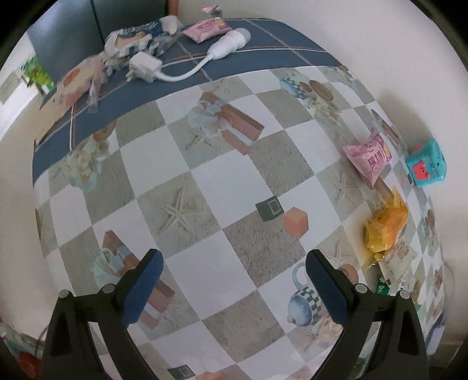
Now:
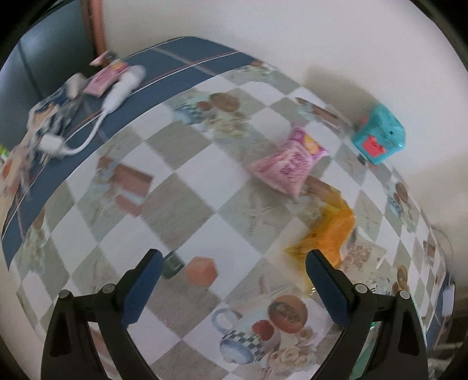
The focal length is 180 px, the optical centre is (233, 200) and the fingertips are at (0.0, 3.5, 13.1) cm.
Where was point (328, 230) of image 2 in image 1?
[389, 218]
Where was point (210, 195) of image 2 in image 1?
[311, 160]
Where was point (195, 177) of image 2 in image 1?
[300, 140]
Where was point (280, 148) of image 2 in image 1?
[367, 143]
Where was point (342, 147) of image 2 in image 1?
[398, 163]
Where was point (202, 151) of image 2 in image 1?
[306, 122]
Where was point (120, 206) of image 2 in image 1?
[227, 141]
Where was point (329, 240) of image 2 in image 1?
[390, 226]
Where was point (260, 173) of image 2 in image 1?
[351, 157]
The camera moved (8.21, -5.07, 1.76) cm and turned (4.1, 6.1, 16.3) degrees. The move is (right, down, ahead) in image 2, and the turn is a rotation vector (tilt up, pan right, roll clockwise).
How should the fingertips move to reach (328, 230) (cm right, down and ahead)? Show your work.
In image 1: (389, 218)
Lens distortion: too large to triangulate
Depth ≈ 15.5 cm
Right of the camera ≈ 9.2 cm
Down from the camera ≈ 2.9 cm
Offset = (right, down, depth) − fingertips = (9.2, 2.9, 15.5) − (0.0, 3.5, 13.1) = (9.2, -0.6, 2.4) cm
Between the fingers? no
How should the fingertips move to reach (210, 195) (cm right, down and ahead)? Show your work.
In image 1: (311, 160)
Lens distortion: too large to triangulate
Depth ≈ 19.2 cm
Right of the camera = (x − centre x) × depth ÷ focal length = (210 − 233) × 19.2 ÷ 180 = -2.5 cm
Down from the camera = (y − centre y) × depth ÷ focal length = (195 − 200) × 19.2 ÷ 180 = -0.5 cm
Offset = (right, down, depth) − fingertips = (-2.5, -0.5, 19.2) − (0.0, 3.5, 13.1) = (-2.5, -4.0, 6.1) cm
Between the fingers? no
